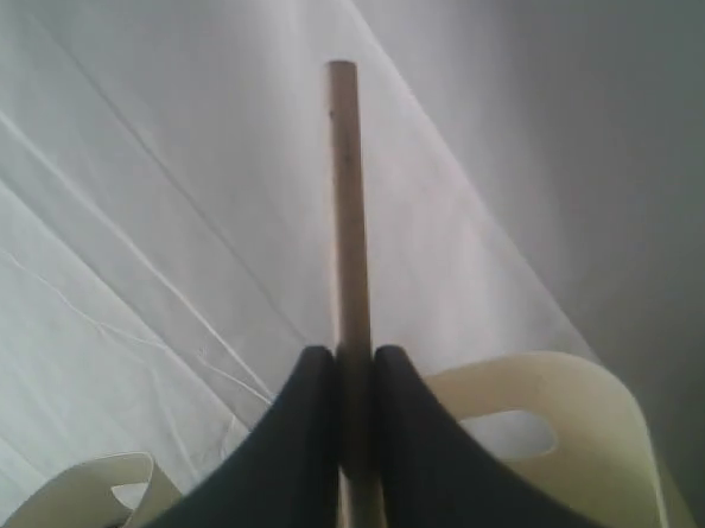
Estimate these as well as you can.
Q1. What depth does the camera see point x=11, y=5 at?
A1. 30.7 centimetres.

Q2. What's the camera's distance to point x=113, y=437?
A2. 51.9 centimetres.

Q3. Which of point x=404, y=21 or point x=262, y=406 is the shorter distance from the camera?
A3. Point x=262, y=406.

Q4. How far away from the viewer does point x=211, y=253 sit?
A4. 36.4 centimetres.

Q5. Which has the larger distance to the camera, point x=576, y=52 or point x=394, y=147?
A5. Point x=394, y=147.

